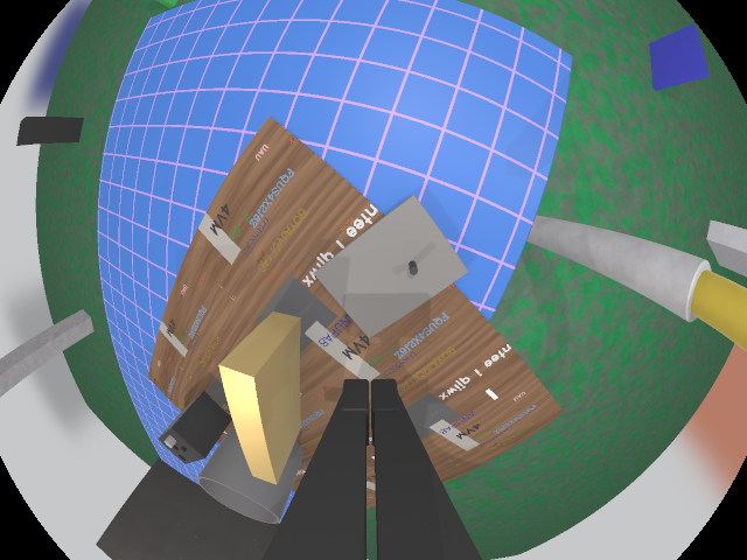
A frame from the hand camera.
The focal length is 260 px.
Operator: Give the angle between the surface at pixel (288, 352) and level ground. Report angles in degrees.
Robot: 90
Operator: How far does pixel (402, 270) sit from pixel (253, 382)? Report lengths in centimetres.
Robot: 12.5
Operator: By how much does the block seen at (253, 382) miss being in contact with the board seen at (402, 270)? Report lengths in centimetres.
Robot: 4.1
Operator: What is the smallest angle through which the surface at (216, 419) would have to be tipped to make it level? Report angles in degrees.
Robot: 90
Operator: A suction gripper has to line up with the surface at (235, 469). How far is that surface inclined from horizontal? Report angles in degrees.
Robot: 90
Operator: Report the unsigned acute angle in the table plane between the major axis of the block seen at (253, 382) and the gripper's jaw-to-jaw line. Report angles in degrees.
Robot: 81
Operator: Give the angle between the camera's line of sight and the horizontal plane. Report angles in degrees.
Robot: 71
